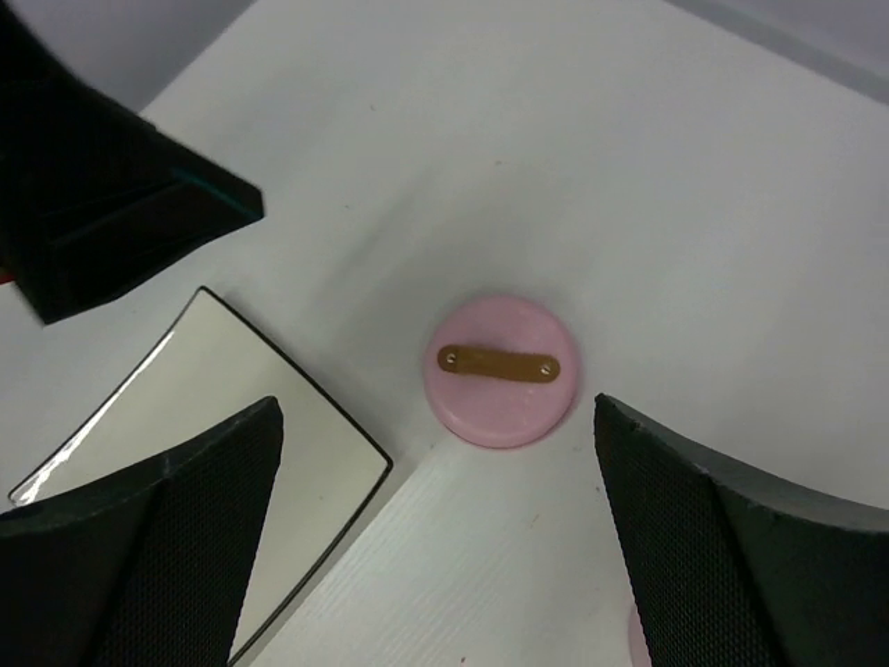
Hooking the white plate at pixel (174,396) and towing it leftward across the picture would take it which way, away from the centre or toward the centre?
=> away from the centre
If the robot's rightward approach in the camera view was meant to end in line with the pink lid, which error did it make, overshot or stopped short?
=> stopped short
